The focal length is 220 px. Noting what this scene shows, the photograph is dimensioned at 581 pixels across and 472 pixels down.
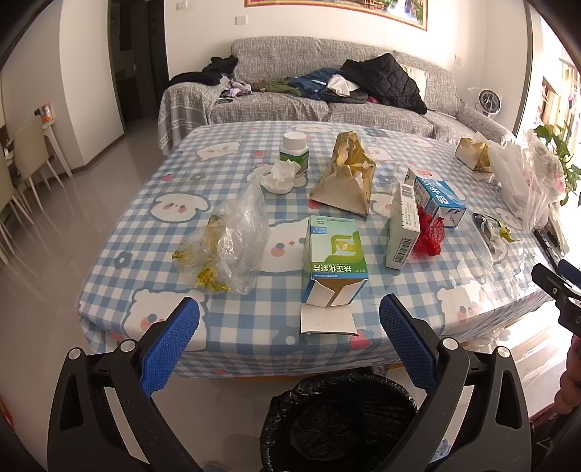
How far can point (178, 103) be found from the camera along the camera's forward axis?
0.899 metres

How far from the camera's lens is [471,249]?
25.5cm

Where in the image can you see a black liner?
[337,421]

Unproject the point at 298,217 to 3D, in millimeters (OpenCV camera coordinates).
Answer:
(13, -28, 292)

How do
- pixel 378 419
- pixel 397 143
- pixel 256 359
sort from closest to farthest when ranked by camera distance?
pixel 256 359 → pixel 378 419 → pixel 397 143

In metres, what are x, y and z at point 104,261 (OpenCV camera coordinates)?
(-0.254, 0.031, 0.229)

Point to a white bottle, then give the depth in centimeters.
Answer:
(294,149), 32.7 centimeters

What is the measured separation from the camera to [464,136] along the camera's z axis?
3.136 feet

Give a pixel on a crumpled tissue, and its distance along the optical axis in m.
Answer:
(279,176), 0.309 m

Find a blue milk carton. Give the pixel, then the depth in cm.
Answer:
(439, 198), 26.6 cm

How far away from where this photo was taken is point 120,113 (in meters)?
1.894

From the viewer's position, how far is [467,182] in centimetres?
40.4

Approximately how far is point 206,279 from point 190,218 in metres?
0.125

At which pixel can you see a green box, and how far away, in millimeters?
(332, 260), 183 millimeters

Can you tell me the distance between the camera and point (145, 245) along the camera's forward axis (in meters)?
0.253

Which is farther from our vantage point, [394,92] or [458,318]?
[394,92]

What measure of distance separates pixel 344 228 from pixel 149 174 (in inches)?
70.70

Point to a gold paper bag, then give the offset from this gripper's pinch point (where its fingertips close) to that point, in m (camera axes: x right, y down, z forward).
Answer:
(346,181), offset (0.072, -0.106, 0.135)

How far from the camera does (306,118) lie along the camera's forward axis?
100.2cm

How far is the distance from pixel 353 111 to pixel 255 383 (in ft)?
4.010

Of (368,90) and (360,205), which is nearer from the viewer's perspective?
(360,205)

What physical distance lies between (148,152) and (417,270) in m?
2.368

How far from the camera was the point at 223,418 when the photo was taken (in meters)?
0.444
